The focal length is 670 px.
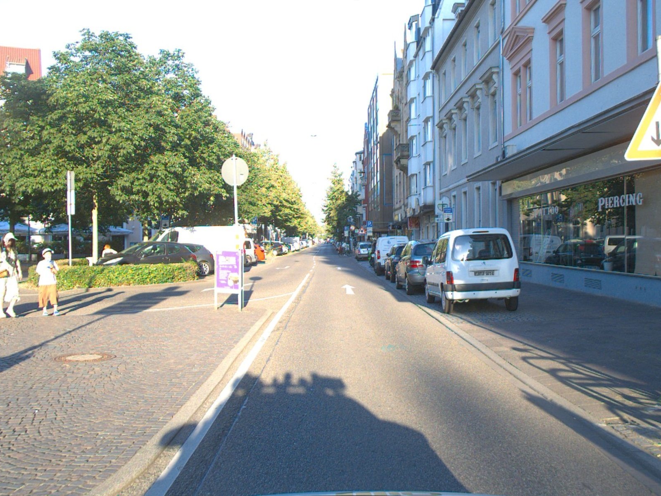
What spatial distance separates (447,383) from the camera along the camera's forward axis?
7578 millimetres

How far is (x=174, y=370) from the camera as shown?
26.6ft

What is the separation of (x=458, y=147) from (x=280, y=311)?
74.5 feet

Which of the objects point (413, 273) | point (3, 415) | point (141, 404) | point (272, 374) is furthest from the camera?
point (413, 273)

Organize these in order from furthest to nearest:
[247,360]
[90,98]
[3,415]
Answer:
[90,98] > [247,360] > [3,415]

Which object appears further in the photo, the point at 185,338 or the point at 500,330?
the point at 500,330

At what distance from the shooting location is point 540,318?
518 inches

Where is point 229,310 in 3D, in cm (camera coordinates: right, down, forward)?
(-220, 130, 1469)

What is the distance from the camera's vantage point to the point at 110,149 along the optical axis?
25398mm

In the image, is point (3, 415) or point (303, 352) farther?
point (303, 352)

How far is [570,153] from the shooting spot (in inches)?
704

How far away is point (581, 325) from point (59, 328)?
9190 millimetres

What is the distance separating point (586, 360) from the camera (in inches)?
341

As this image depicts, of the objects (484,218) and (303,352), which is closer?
(303,352)

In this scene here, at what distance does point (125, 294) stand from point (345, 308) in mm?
7412

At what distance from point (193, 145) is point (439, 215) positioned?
45.8ft

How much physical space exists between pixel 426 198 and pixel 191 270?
2117cm

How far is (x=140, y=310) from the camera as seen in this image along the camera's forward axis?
50.3 feet

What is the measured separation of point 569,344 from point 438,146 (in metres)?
32.3

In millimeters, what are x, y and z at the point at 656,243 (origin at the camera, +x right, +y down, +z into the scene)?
(6924, -89, 13956)

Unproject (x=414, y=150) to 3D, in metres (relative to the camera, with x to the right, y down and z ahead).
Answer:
(6.45, -7.09, 50.69)

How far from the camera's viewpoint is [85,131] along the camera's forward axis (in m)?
29.8

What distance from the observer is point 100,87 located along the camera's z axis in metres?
25.6
